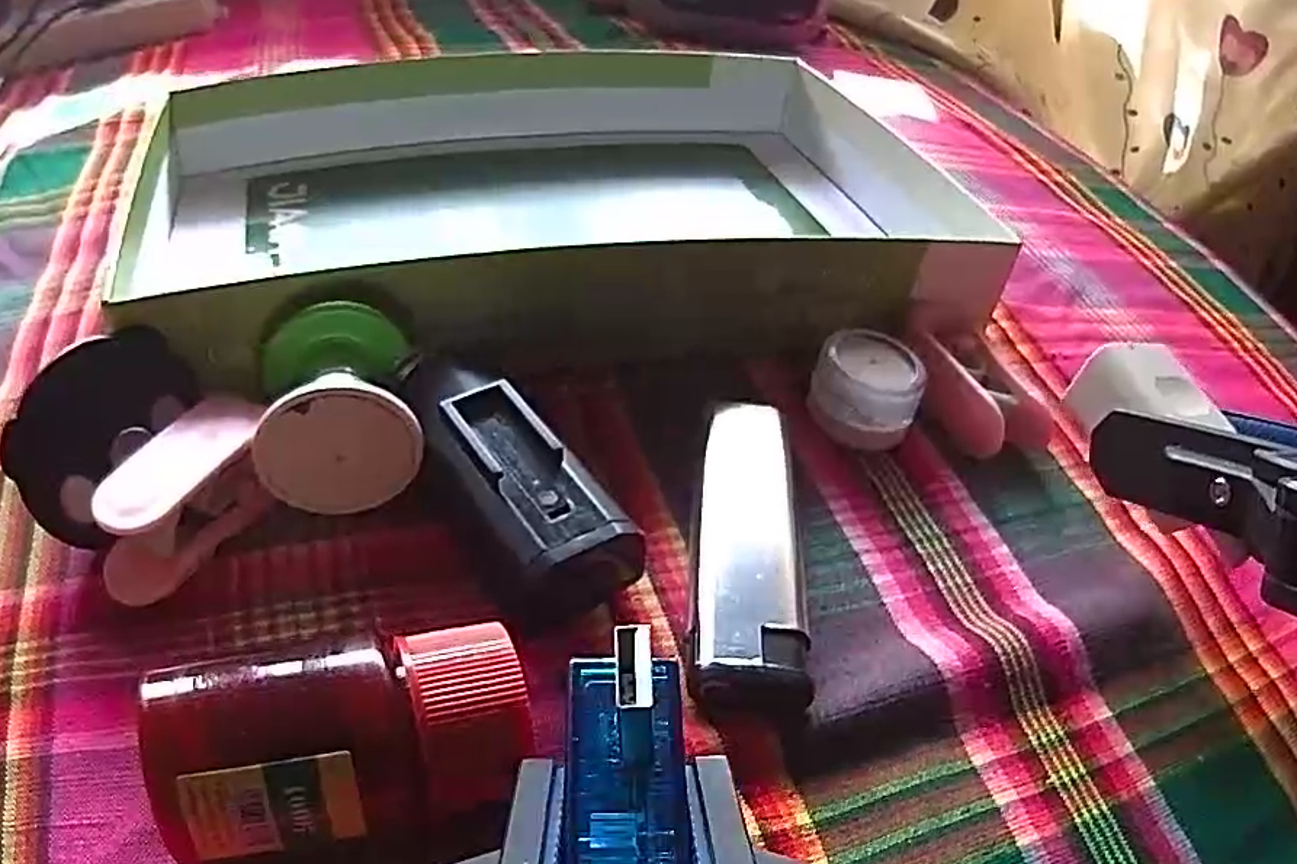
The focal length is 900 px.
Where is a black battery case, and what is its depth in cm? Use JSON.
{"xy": [530, 491], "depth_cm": 16.3}
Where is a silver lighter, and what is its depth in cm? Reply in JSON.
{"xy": [747, 555], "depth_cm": 17.3}
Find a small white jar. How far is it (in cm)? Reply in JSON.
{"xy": [864, 391], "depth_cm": 20.2}
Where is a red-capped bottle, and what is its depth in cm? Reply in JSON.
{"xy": [326, 744], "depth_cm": 11.6}
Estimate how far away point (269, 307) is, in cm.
17.6
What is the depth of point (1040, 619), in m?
0.180
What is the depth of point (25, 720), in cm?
13.9
